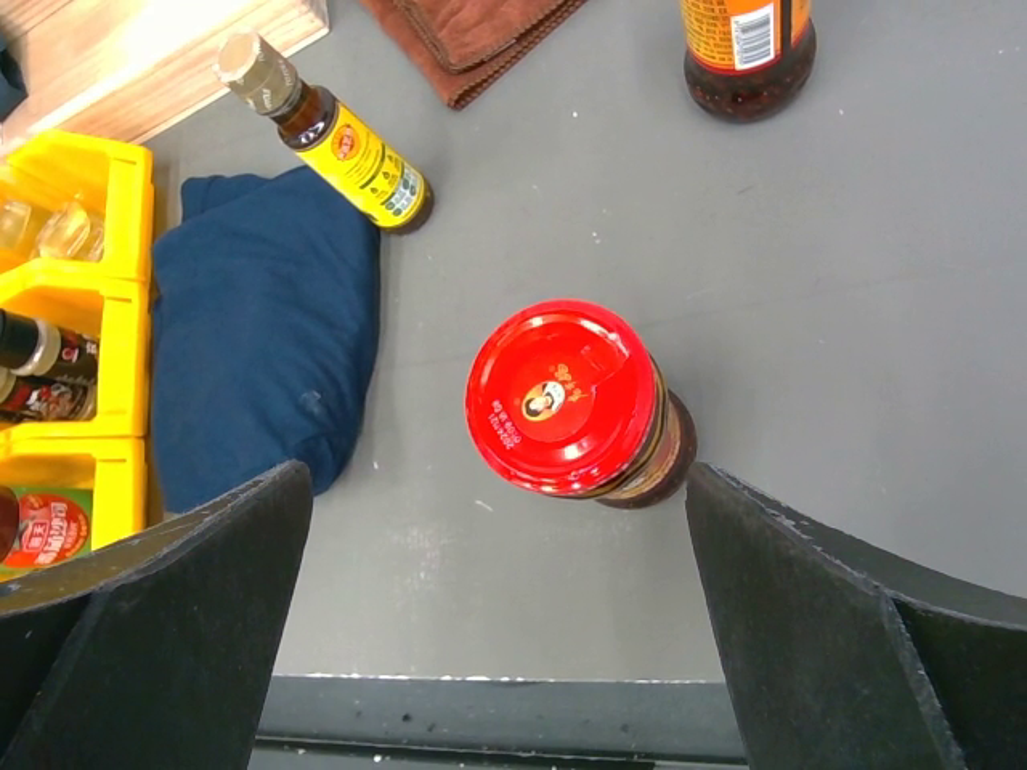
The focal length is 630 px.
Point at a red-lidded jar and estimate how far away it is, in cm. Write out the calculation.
Pixel: (575, 416)
Opposite edges: (494, 470), (654, 364)
Apparent size = sqrt((654 - 494)**2 + (470 - 364)**2) = 192 px
Actual size ~ 6.3 cm
Distance = focal length * actual size / apparent size = 630 * 6.3 / 192 = 20.7 cm
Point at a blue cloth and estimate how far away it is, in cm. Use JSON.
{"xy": [265, 313], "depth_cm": 39.3}
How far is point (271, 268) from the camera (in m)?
0.413
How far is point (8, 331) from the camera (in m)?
0.397
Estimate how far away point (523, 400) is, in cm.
21.1
